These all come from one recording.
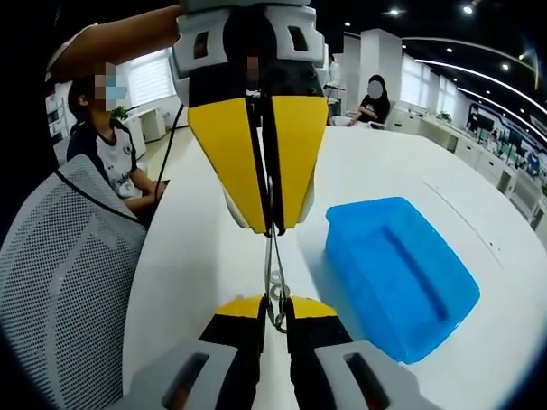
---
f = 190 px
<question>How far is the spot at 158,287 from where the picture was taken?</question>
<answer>0.168 metres</answer>
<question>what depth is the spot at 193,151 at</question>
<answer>0.490 metres</answer>
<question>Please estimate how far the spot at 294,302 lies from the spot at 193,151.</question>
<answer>0.507 metres</answer>
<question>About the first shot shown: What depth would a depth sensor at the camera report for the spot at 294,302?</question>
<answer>0.091 metres</answer>
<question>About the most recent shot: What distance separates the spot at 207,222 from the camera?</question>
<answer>0.254 metres</answer>
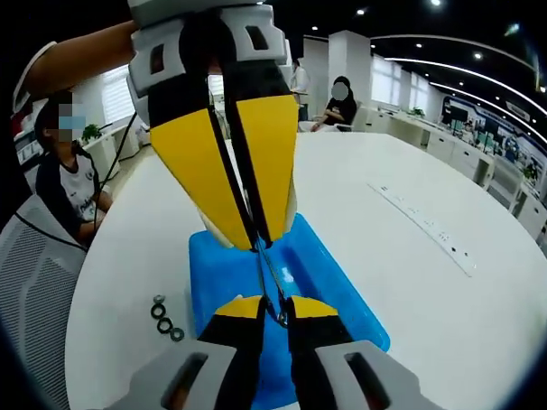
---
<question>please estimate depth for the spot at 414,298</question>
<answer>0.155 metres</answer>
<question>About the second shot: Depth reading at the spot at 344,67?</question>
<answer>3.019 metres</answer>
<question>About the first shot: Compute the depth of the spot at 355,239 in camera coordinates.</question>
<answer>0.220 metres</answer>
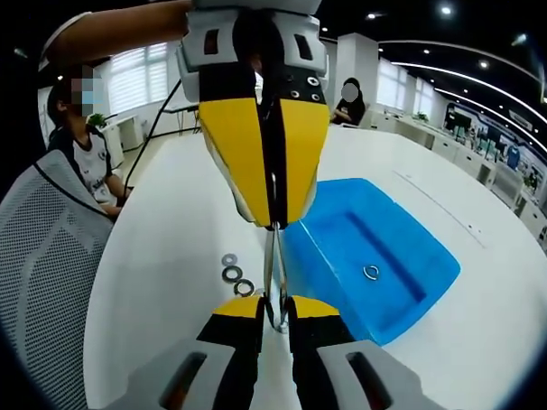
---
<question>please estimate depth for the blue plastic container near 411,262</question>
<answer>0.154 metres</answer>
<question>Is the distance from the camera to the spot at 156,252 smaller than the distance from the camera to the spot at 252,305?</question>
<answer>no</answer>
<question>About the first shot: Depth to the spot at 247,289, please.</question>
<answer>0.174 metres</answer>
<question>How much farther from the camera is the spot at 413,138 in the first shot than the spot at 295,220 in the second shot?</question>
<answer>0.496 metres</answer>
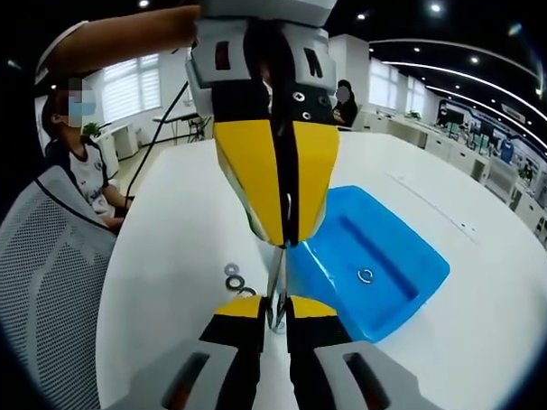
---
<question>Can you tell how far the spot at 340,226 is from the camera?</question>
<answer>0.247 metres</answer>
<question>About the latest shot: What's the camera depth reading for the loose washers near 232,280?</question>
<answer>0.179 metres</answer>
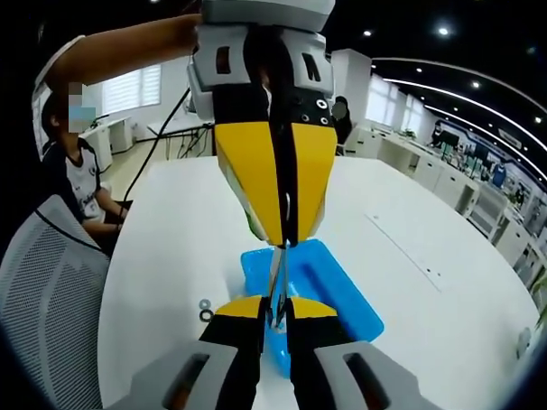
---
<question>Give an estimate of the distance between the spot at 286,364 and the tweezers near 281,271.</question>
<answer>0.117 metres</answer>
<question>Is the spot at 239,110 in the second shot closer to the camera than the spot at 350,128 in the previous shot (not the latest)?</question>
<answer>yes</answer>
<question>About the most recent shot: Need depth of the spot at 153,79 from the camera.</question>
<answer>2.924 metres</answer>
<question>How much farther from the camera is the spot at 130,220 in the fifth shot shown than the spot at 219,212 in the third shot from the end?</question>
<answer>0.085 metres</answer>
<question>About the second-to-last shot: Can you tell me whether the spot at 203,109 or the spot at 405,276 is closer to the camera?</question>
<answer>the spot at 203,109</answer>
